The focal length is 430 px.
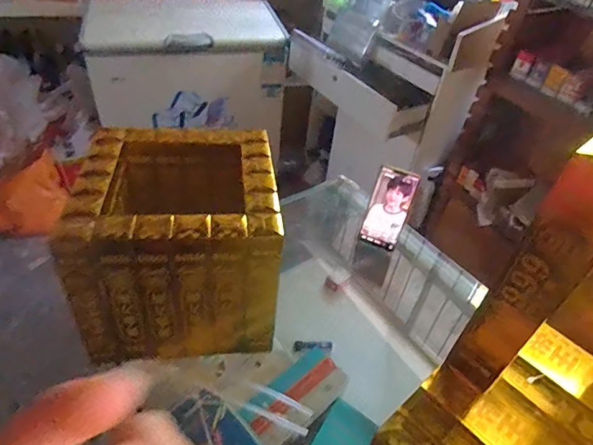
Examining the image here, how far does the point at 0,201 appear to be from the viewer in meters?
1.575

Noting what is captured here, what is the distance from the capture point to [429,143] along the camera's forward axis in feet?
5.332

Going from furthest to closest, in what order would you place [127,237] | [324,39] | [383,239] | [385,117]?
[324,39]
[385,117]
[383,239]
[127,237]

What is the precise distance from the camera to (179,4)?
5.422ft

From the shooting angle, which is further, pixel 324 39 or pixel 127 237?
pixel 324 39

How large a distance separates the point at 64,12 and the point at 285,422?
76.00 inches

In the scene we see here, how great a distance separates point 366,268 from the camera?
0.996m

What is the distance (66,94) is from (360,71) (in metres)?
1.164

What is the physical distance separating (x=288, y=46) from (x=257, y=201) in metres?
1.296

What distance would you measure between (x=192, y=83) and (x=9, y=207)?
816mm

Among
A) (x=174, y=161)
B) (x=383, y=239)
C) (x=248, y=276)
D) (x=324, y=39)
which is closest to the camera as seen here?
(x=248, y=276)

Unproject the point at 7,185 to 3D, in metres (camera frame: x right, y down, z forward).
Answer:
(-1.063, -0.136, 1.587)

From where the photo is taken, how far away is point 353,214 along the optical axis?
3.178 ft

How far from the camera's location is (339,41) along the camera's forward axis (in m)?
1.680

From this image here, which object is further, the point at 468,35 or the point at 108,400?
the point at 468,35

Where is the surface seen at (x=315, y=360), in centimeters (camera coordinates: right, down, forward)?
(3.4, 24.9, 77.7)

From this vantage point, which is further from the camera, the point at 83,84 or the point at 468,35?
the point at 83,84

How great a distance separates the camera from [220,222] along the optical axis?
493 mm

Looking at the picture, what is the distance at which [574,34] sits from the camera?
131.1 cm

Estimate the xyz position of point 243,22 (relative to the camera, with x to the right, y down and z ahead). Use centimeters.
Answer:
(-21.3, -80.3, 172.6)

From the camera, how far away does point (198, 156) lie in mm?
640

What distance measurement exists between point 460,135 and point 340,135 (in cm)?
48.0

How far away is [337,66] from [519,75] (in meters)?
0.622
